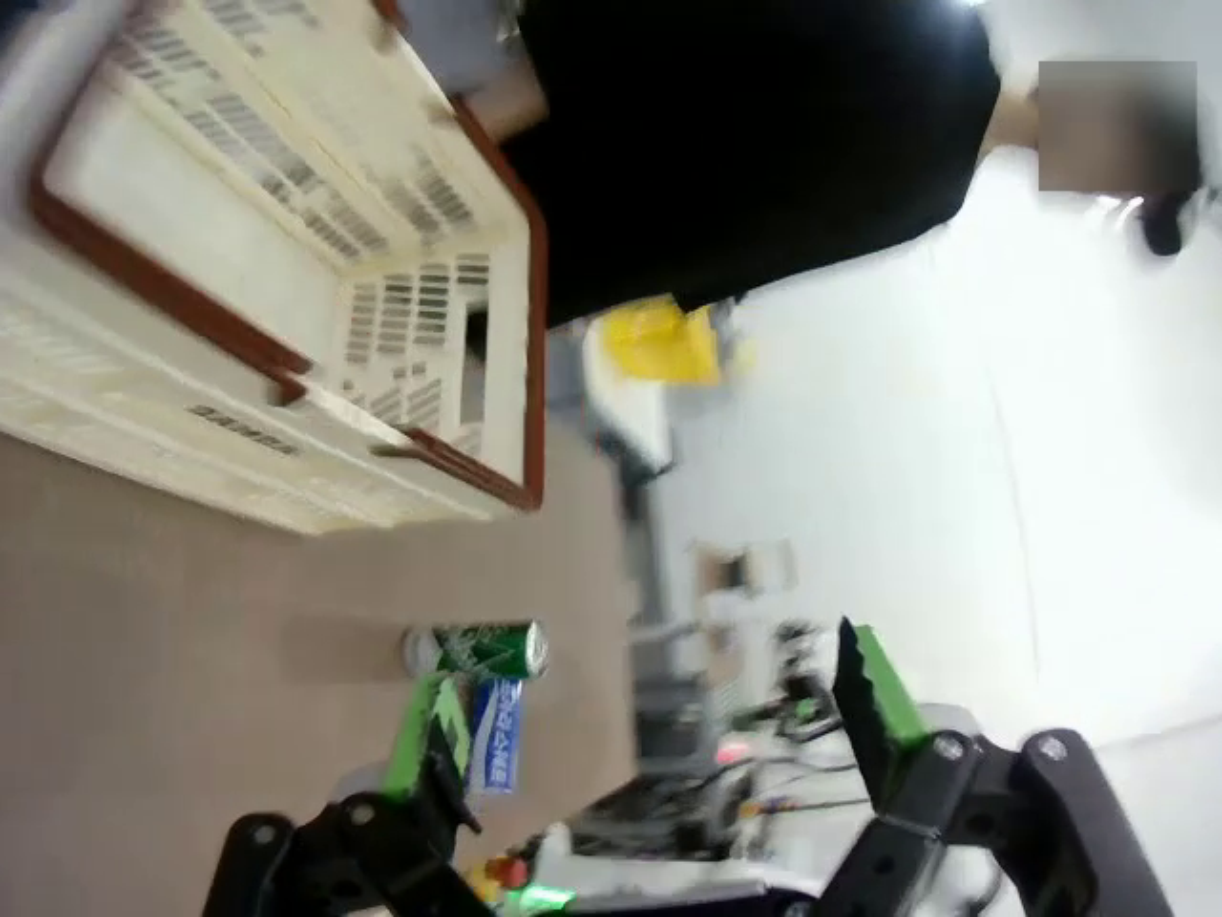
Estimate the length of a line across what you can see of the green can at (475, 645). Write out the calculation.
Actual size ≈ 4.5 cm
Endpoints: (475, 625), (475, 675)
Size in the image = 675 - 625 = 50 px
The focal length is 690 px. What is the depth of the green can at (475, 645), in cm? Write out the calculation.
Distance from the camera = focal length × actual size / size in the image = 690 × 4.5 / 50 = 62.1 cm
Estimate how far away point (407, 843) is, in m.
0.092
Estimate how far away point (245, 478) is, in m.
0.367
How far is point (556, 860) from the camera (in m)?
1.008
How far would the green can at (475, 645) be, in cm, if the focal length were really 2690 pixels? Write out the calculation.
Distance from the camera = focal length × actual size / size in the image = 2690 × 4.5 / 50 = 242.1 cm
